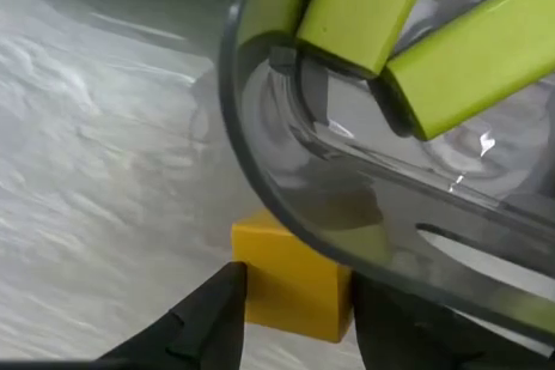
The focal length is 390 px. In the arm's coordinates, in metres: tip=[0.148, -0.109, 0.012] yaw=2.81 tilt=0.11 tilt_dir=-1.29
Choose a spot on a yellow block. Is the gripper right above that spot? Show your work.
Yellow block: at (299, 299)
Spot straight below the gripper: (299, 277)
Offset right in the picture ≈ -0.001 m
Offset up in the picture ≈ -0.001 m
Picture right, in the arm's axes = (cos(yaw), sin(yaw)) = (cos(2.81), sin(2.81)) = (-0.946, 0.326)
Picture up, in the arm's axes = (-sin(yaw), cos(yaw)) = (-0.326, -0.946)
Move = offset right × picture right + offset up × picture up = -0.001 × (-0.946, 0.326) + (-0.001) × (-0.326, -0.946) = (0.001, 0.001) m
Goal = tip + move = (0.148, -0.109) + (0.001, 0.001) = (0.149, -0.108) m
Distance to move = √(0.001² + 0.001²) = 0.001 m
Lined up (within 0.02 m)? 0.001 < 0.02, so yes
